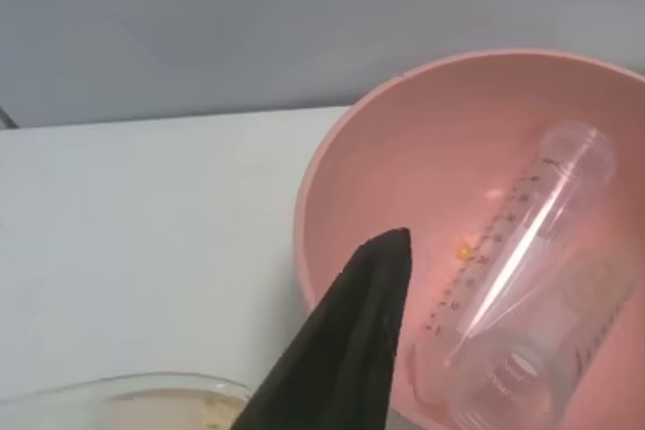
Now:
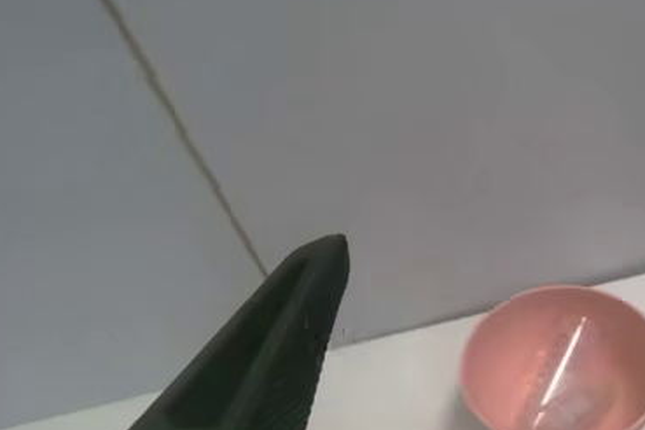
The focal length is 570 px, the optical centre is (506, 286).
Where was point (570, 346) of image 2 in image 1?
[557, 189]
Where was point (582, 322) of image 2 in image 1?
[589, 140]
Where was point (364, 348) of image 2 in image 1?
[127, 131]
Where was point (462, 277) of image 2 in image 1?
[347, 12]
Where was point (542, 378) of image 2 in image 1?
[491, 246]
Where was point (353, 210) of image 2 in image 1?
out of view
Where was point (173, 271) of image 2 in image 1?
out of view
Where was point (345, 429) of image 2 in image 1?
[47, 293]
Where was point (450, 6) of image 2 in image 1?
out of view
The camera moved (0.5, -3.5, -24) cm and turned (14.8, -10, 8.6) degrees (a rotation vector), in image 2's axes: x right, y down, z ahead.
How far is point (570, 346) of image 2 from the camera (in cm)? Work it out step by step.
Same point in image 1: (557, 189)
Lens distortion: small
Corrected for the turn = (557, 189) rotated by (-14.8, 10, -8.6) degrees = (654, 322)
Shift in x = 654 - 570 = 84 px
Pixels from centre = 654 - 506 = 148 px
Depth = (focal length * move right - pixels from centre * move ahead) / shift = (570 * 0.5 - 148 * (-24)) / 84 = (285 - (-3552)) / 84 = 3837 / 84 = 45.7 cm
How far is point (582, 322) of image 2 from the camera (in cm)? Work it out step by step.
Same point in image 1: (589, 140)
Lens distortion: small
Corrected for the turn = (589, 140) rotated by (-14.8, 10, -8.6) degrees = (677, 269)
Shift in x = 677 - 582 = 95 px
Pixels from centre = 677 - 506 = 171 px
Depth = (focal length * move right - pixels from centre * move ahead) / shift = (570 * 0.5 - 171 * (-24)) / 95 = (285 - (-4104)) / 95 = 4389 / 95 = 46.2 cm
